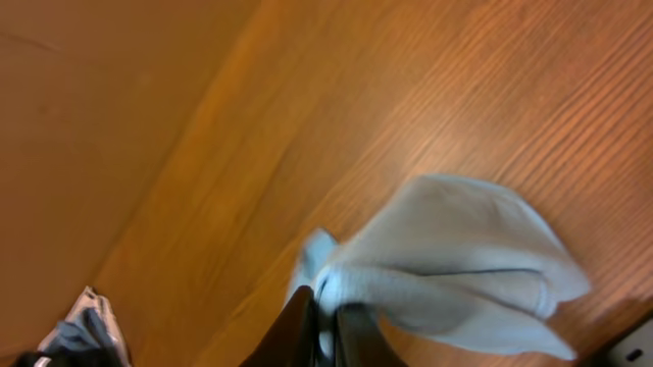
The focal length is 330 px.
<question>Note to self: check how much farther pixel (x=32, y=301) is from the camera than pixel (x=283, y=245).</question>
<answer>8.0 inches</answer>
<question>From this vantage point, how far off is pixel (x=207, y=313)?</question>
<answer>25.5 inches</answer>
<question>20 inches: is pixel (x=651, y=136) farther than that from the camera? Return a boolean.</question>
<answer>False</answer>
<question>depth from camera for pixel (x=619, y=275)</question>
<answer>13.8 inches</answer>
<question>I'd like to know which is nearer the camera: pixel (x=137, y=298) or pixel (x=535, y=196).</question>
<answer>Pixel (x=535, y=196)</answer>
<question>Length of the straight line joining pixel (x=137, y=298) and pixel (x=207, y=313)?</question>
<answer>9.2 inches</answer>
